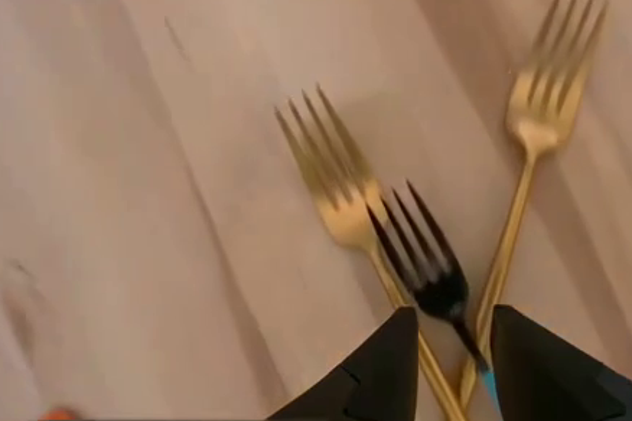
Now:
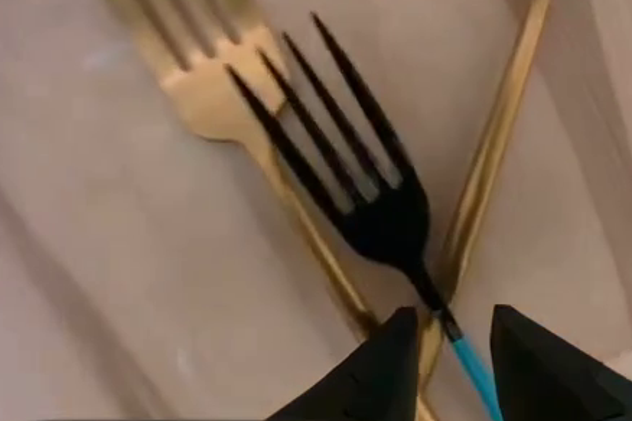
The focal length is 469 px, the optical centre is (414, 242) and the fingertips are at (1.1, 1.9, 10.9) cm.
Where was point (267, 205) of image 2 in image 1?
[374, 285]
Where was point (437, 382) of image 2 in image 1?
[474, 408]
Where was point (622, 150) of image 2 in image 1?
[591, 254]
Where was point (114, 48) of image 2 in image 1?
[302, 197]
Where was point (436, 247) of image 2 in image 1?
[472, 311]
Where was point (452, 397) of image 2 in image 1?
[485, 419]
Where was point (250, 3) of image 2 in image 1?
[369, 173]
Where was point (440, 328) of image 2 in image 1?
[475, 366]
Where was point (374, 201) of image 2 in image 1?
[436, 282]
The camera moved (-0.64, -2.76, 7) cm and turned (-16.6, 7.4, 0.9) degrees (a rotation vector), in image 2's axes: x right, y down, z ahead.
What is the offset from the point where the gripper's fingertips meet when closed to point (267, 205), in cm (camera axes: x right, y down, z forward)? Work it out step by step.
In image 1: (374, 285)
Lens distortion: small
Corrected for the turn = (374, 285) rotated by (16.6, -7.4, -0.9) degrees = (310, 148)
Shift in y = 148 - 205 = -57 px
Pixels from centre = 148 - 242 = -94 px
Depth = (focal length · move down - pixels from centre · move ahead) / shift = (469 · (-2.76) - (-94) · 7) / (-57) = (-1294.44 - (-658)) / (-57) = -636.44 / (-57) = 11.2 cm
Right of the camera = (x - centre x) · depth / focal length = (267 - 414) · 11.2 / 469 = -3.5 cm
Down from the camera = (y - centre y) · depth / focal length = (205 - 242) · 11.2 / 469 = -0.9 cm
Offset = (right, down, depth) - fingertips = (-3.5, -0.9, 11.2) - (1.1, 1.9, 10.9) = (-4.6, -2.8, 0.3) cm
Would closing now pinch that exact spot? no
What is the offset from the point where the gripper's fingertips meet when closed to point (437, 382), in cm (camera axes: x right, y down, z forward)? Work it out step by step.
In image 1: (474, 408)
Lens distortion: small
Corrected for the turn = (474, 408) rotated by (16.6, -7.4, -0.9) degrees = (412, 264)
Shift in y = 264 - 382 = -118 px
Pixels from centre = 264 - 242 = 22 px
Depth = (focal length · move down - pixels from centre · move ahead) / shift = (469 · (-2.76) - 22 · 7) / (-118) = (-1294.44 - 154) / (-118) = -1448.44 / (-118) = 12.3 cm
Right of the camera = (x - centre x) · depth / focal length = (437 - 414) · 12.3 / 469 = 0.6 cm
Down from the camera = (y - centre y) · depth / focal length = (382 - 242) · 12.3 / 469 = 3.7 cm
Offset = (right, down, depth) - fingertips = (0.6, 3.7, 12.3) - (1.1, 1.9, 10.9) = (-0.5, 1.8, 1.4) cm
Would closing now pinch that exact spot? no
